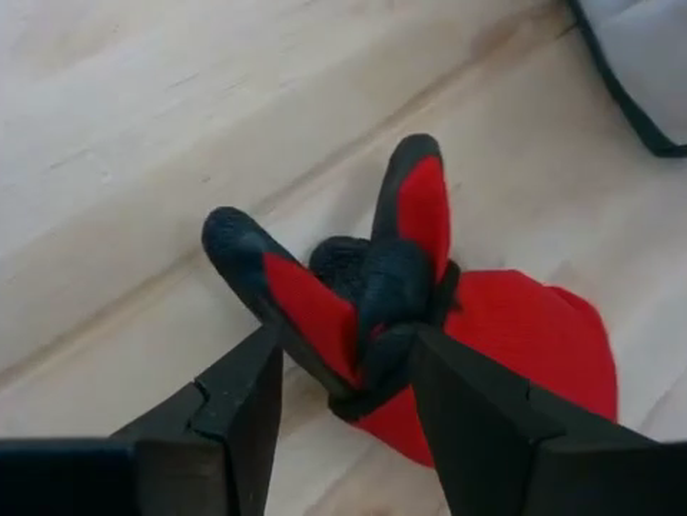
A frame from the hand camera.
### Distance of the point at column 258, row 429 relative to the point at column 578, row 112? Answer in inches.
Approximately 9.1 in.

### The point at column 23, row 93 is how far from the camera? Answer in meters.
It's about 0.144 m away.

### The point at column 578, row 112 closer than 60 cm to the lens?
Yes.

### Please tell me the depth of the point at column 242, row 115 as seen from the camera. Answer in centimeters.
17.3 cm from the camera.

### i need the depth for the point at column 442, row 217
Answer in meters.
Maybe 0.147 m.

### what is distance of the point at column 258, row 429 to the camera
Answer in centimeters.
Around 7.5 cm.

